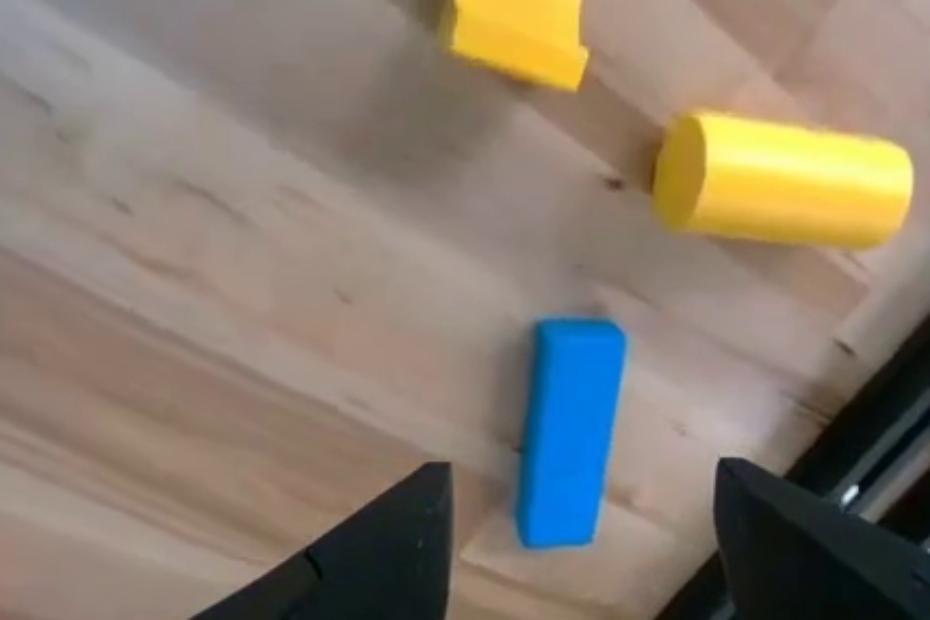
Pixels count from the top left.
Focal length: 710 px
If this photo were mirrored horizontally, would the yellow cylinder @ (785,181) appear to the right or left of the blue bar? Left
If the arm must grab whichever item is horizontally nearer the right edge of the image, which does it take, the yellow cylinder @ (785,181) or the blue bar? The yellow cylinder
